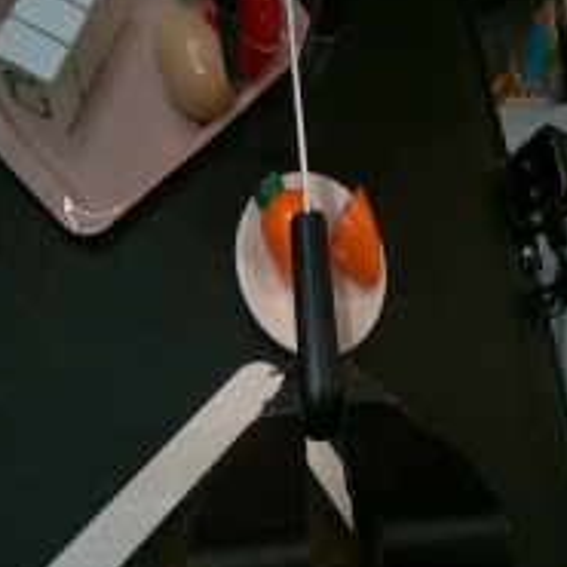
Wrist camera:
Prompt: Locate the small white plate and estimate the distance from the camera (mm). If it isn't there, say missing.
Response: <262, 271>, 294 millimeters

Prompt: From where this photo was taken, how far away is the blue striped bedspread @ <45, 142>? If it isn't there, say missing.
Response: missing

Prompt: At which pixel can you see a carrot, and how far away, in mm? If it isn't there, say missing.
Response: <363, 228>, 292 millimeters

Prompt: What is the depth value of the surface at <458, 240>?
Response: about 345 millimeters

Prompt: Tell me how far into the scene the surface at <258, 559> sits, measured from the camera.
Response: about 73 millimeters

